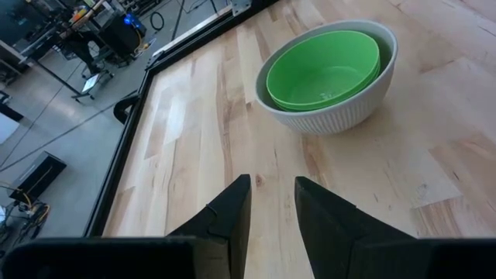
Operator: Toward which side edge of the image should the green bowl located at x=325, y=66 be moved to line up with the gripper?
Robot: Left.
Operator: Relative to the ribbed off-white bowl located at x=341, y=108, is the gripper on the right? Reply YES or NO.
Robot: NO.
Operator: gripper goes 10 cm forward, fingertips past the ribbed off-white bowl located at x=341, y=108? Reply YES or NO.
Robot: NO.
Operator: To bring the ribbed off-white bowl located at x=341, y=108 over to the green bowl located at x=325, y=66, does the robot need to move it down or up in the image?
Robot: Up.
